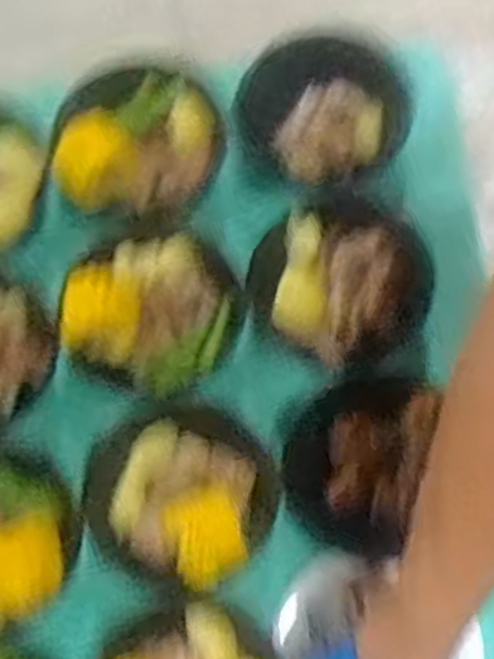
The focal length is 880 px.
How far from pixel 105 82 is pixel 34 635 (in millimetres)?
426

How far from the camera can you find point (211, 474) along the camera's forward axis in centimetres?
64.4

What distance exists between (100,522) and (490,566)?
0.319 metres

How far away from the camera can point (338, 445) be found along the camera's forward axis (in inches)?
25.10

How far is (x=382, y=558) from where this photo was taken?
1.979 ft

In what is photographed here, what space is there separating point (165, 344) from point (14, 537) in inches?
6.78

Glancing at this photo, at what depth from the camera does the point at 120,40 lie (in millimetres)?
1775

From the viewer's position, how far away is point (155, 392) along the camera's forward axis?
668 millimetres

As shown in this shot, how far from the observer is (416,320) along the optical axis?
66.3cm

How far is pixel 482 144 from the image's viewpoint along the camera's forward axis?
4.828ft

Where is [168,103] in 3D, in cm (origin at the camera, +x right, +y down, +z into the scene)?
(-5.9, -17.5, 74.5)

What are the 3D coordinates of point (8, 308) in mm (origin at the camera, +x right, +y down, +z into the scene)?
(-184, -13, 735)

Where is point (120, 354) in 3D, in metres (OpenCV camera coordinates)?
(-0.092, 0.022, 0.679)

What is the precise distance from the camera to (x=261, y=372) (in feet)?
2.219

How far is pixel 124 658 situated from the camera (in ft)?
1.955

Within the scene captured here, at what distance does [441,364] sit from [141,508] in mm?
241
